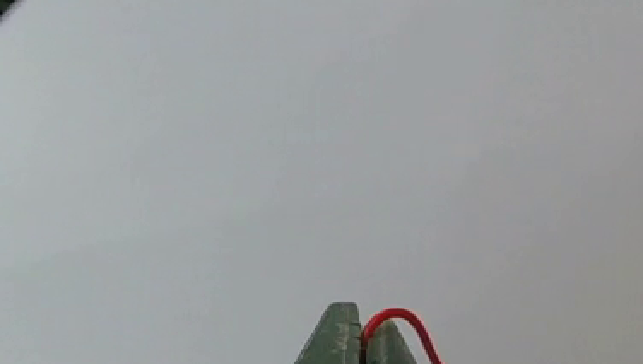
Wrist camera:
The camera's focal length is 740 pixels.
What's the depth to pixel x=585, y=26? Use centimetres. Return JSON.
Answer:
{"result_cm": 68.7}
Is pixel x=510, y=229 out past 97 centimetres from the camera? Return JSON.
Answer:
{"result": false}
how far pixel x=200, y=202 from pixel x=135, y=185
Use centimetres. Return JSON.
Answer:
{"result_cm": 6.1}
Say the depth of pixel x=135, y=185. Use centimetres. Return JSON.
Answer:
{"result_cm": 69.2}
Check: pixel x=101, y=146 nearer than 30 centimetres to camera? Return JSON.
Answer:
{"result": false}
